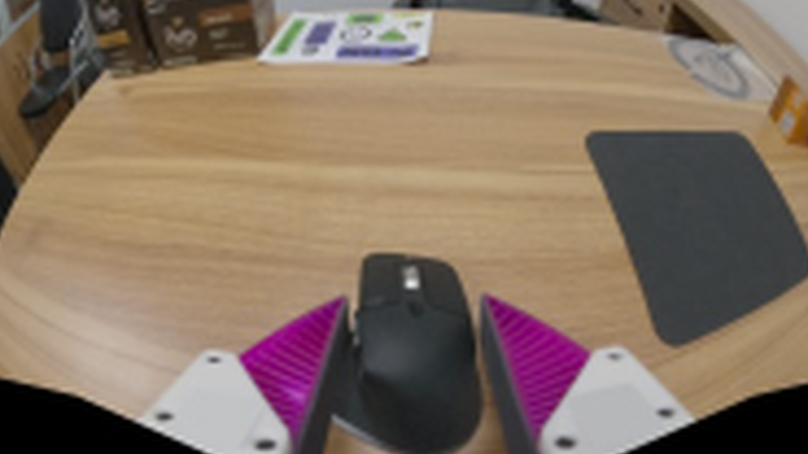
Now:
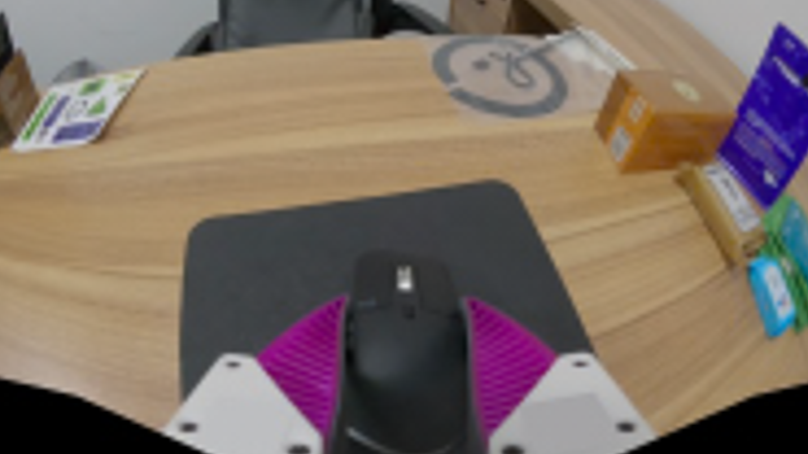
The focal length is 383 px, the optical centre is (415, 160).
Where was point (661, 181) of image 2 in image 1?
[804, 151]
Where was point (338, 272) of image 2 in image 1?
[693, 171]
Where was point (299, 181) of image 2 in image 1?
[640, 115]
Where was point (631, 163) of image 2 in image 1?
[793, 136]
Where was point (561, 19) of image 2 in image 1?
[718, 34]
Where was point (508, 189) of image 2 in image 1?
[744, 140]
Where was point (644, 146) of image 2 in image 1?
[800, 125]
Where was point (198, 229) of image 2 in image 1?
[591, 137]
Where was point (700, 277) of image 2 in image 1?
out of view
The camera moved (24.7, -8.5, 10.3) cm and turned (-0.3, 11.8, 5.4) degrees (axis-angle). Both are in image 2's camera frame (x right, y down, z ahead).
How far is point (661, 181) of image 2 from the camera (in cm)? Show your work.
Same point in image 1: (804, 151)
Lens distortion: too large to triangulate
Estimated depth ≈ 32.7 cm
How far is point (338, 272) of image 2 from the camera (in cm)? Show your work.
Same point in image 1: (693, 171)
Lens distortion: too large to triangulate
Estimated depth ≈ 23.6 cm
